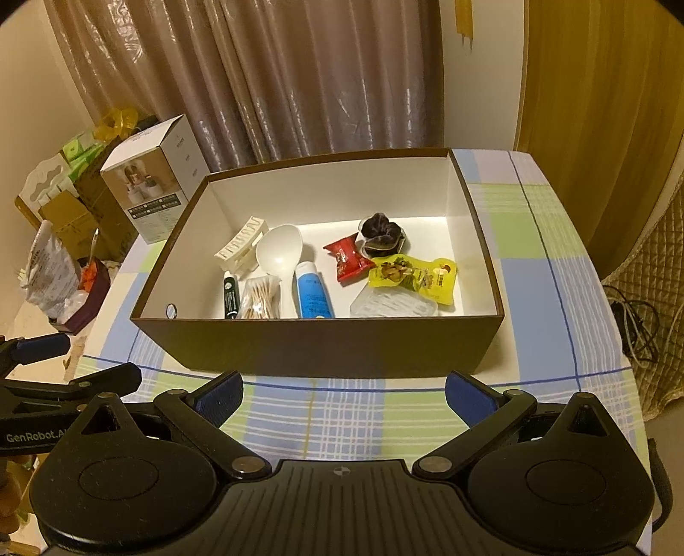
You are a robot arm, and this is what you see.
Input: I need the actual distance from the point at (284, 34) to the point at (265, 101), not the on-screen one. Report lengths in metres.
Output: 0.34 metres
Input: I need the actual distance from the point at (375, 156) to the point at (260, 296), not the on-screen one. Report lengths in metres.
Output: 0.23 metres
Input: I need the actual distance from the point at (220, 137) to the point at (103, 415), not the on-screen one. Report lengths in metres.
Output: 1.62 metres
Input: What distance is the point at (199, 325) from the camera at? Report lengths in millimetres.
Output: 262 millimetres
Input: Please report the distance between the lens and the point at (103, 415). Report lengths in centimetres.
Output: 7 centimetres
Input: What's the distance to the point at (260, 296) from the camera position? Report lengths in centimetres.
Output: 38 centimetres
